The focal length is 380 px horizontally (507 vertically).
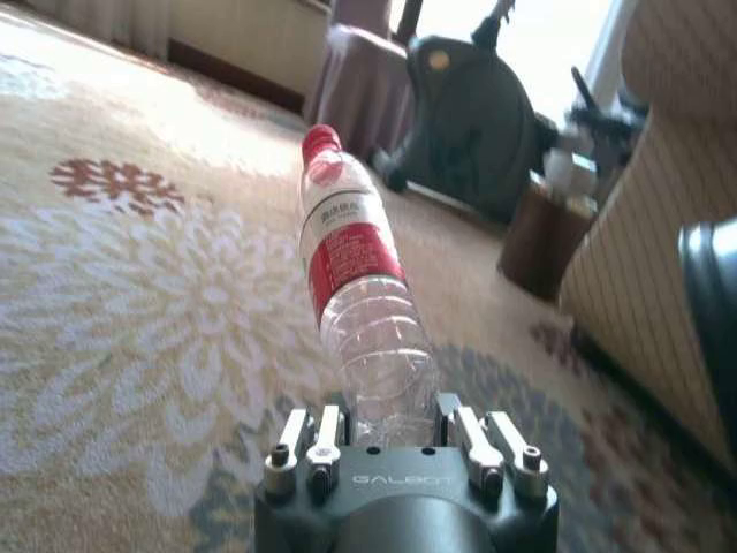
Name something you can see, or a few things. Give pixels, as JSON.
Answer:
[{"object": "bottle", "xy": [357, 318]}]

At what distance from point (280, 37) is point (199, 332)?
2015 mm

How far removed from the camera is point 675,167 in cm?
77.7

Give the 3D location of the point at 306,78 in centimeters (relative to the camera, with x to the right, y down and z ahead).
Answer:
(-39.6, -90.5, 223.3)

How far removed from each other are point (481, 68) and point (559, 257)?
0.799m

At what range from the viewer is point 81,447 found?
31.0cm

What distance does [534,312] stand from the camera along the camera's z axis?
1.010 m

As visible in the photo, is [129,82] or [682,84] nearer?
[682,84]

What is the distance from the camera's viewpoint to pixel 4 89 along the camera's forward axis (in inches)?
32.72

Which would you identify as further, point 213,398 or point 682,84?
point 682,84

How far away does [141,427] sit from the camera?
1.123ft

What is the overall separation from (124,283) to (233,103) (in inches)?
55.40

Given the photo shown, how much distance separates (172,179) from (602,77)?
2723mm

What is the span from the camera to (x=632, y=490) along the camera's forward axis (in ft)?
1.826

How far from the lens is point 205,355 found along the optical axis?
0.443 m

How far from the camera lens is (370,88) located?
1.798 meters

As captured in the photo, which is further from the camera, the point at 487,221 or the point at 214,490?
the point at 487,221

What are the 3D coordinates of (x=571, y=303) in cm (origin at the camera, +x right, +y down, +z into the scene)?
(50.0, 4.4, 93.4)
